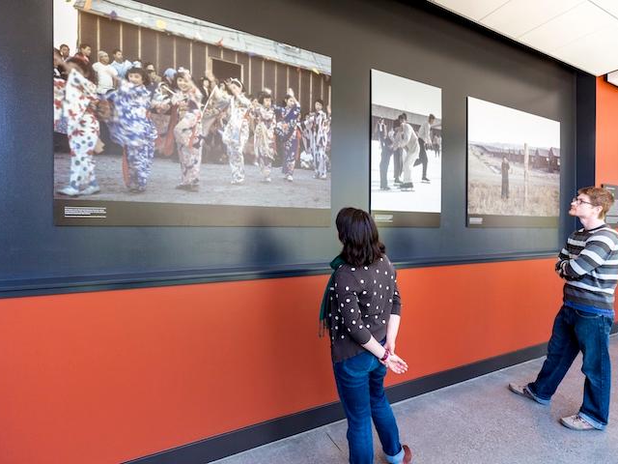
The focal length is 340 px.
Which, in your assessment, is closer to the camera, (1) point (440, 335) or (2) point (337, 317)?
(2) point (337, 317)

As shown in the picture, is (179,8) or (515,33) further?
(515,33)

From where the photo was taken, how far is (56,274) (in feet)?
5.73

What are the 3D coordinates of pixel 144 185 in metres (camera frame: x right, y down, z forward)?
(-0.95, -0.27, 1.95)

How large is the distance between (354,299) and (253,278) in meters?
0.82

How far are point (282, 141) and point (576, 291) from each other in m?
2.31

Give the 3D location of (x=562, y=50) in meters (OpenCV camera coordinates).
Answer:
(2.64, -1.89, 3.55)

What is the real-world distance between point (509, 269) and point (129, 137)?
347 centimetres

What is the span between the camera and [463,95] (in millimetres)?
3297

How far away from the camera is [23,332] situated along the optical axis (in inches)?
62.5

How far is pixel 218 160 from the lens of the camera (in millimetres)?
2164

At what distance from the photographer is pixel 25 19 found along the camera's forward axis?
168cm

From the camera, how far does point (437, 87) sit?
3124mm

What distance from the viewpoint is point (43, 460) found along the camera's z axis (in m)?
1.65

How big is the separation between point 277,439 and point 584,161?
4.65 metres

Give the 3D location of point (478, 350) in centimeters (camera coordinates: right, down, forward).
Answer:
(161, 112, 324)

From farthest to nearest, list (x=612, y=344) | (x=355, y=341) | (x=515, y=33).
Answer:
1. (x=612, y=344)
2. (x=515, y=33)
3. (x=355, y=341)

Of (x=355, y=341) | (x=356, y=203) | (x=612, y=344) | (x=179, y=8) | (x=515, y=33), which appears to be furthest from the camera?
(x=612, y=344)

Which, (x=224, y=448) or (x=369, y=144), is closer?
(x=224, y=448)

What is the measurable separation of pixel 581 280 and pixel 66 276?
3201 mm

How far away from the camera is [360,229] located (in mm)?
1583

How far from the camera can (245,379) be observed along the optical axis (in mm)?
2152

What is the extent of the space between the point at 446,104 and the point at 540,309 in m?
2.43
